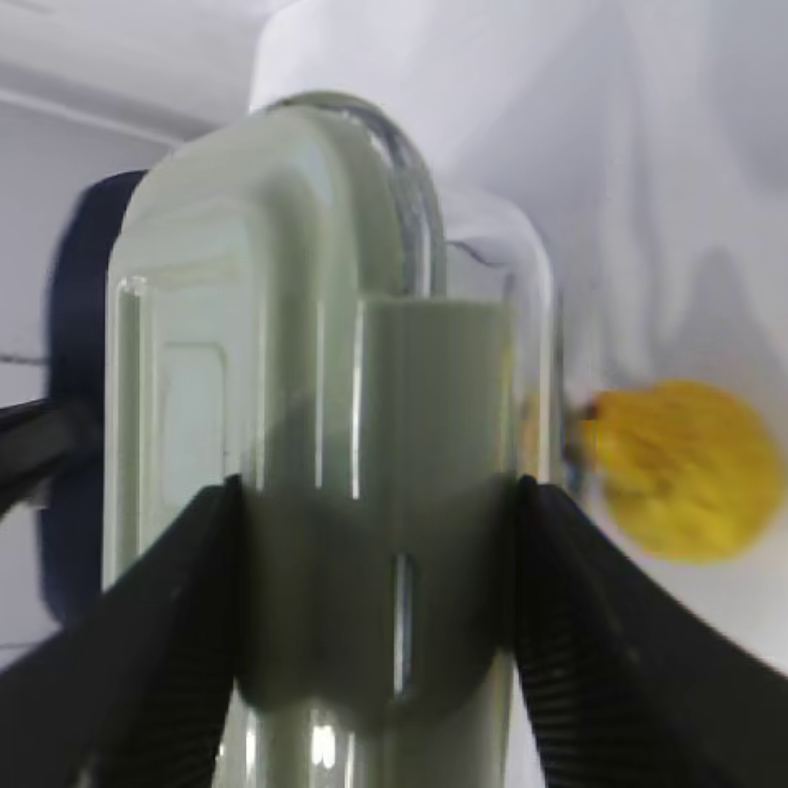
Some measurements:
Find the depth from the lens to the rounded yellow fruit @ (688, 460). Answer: 309 millimeters
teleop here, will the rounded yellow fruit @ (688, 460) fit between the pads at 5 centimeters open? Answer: no
